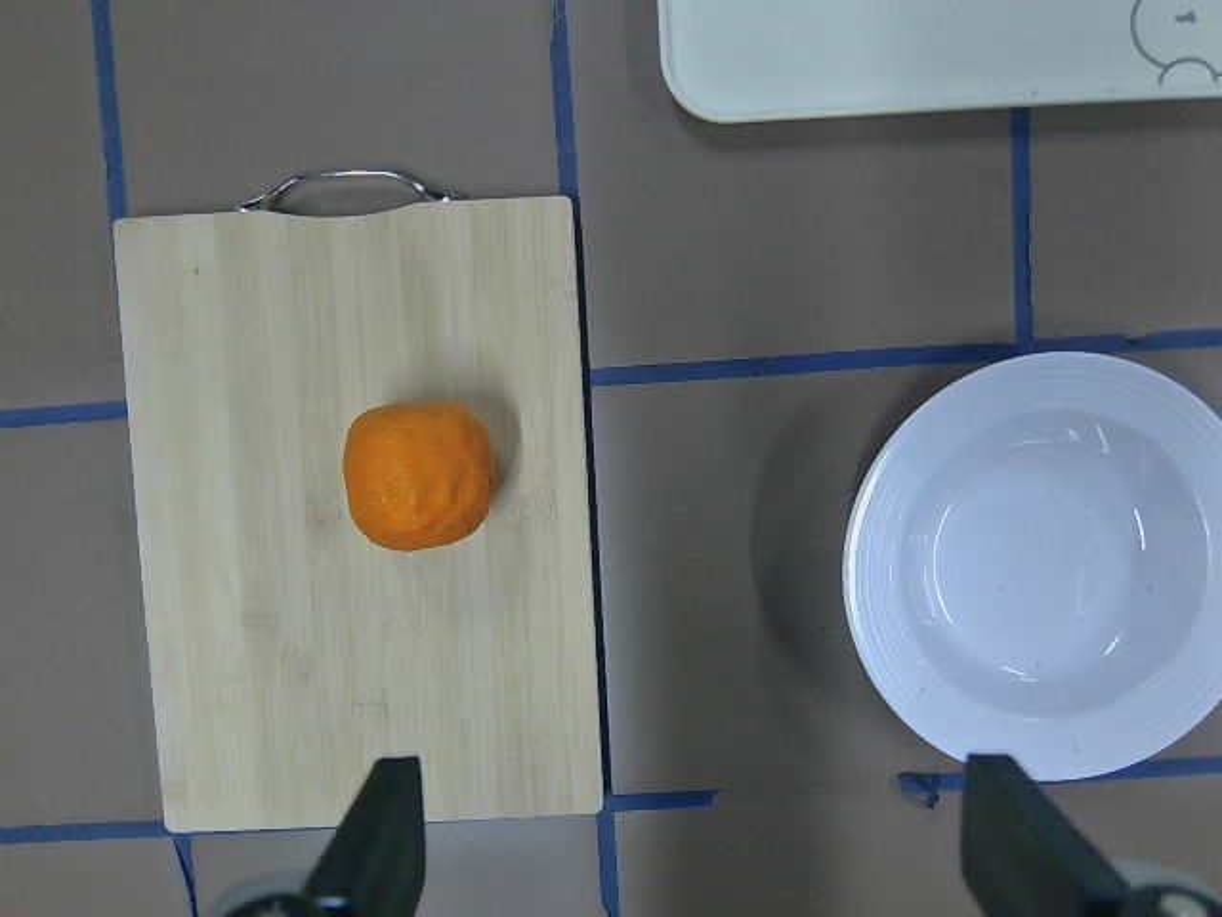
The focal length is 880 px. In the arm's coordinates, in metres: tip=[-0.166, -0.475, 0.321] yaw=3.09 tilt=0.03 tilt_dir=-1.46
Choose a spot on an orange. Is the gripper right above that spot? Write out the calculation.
Orange: pixel (417, 459)
Spot straight below the gripper: (642, 522)
Gap right in the picture: about -0.105 m
Gap up in the picture: about 0.042 m
Picture right, in the arm's axes = (cos(yaw), sin(yaw)) = (cos(3.09), sin(3.09)) = (-0.999, 0.052)
Picture up, in the arm's axes = (-sin(yaw), cos(yaw)) = (-0.052, -0.999)
Move = gap right * picture right + gap up * picture up = -0.105 * (-0.999, 0.052) + 0.042 * (-0.052, -0.999) = (0.103, -0.047) m
New position = tip + move = (-0.166, -0.475) + (0.103, -0.047) = (-0.063, -0.522) m
Length of the move = sqrt(0.103^2 + (-0.047)^2) = 0.113 m
Lined up (within 0.02 m)? 0.113 >= 0.02, so no
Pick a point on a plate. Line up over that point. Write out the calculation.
Plate: pixel (1033, 564)
Spot straight below the gripper: (642, 522)
Gap right in the picture: about 0.216 m
Gap up in the picture: about -0.025 m
Picture right, in the arm's axes = (cos(yaw), sin(yaw)) = (cos(3.09), sin(3.09)) = (-0.999, 0.052)
Picture up, in the arm's axes = (-sin(yaw), cos(yaw)) = (-0.052, -0.999)
Move = gap right * picture right + gap up * picture up = 0.216 * (-0.999, 0.052) + (-0.025) * (-0.052, -0.999) = (-0.214, 0.036) m
New position = tip + move = (-0.166, -0.475) + (-0.214, 0.036) = (-0.380, -0.439) m
Length of the move = sqrt((-0.214)^2 + 0.036^2) = 0.217 m
Lined up before moving (within 0.02 m)? 0.217 >= 0.02, so no
